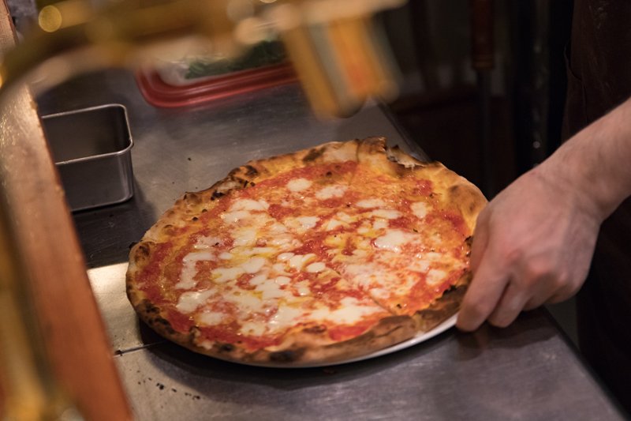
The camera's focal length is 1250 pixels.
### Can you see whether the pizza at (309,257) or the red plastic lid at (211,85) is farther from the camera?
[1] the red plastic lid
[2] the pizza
1

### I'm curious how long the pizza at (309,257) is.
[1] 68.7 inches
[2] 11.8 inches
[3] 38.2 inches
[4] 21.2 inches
2

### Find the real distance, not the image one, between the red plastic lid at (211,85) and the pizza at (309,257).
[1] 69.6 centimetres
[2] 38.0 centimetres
2

